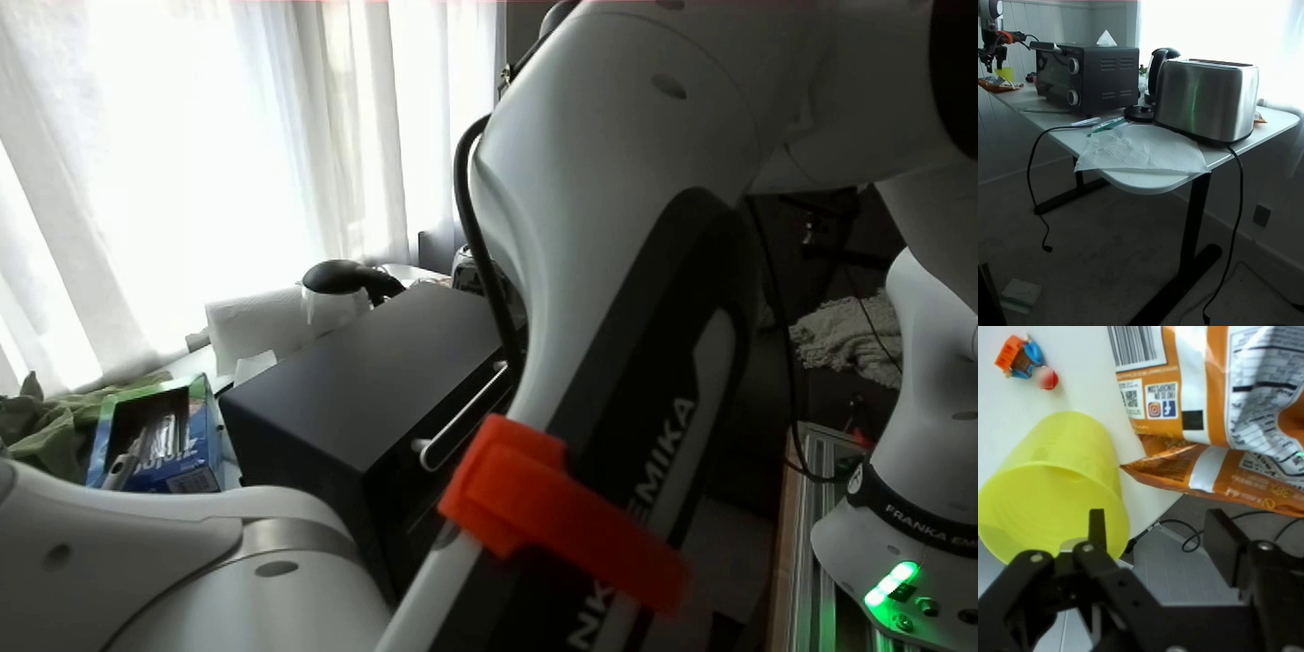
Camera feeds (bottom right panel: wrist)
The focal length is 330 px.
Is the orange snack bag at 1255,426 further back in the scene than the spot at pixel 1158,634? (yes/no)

Yes.

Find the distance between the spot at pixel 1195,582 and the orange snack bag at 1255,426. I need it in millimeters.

Roughly 989 millimeters.

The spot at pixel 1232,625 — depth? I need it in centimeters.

Roughly 9.2 centimeters.

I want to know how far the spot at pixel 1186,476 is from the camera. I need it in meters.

Roughly 0.194 meters.

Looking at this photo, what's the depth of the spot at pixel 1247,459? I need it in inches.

Roughly 7.6 inches.

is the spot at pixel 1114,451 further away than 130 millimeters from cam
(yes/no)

Yes.

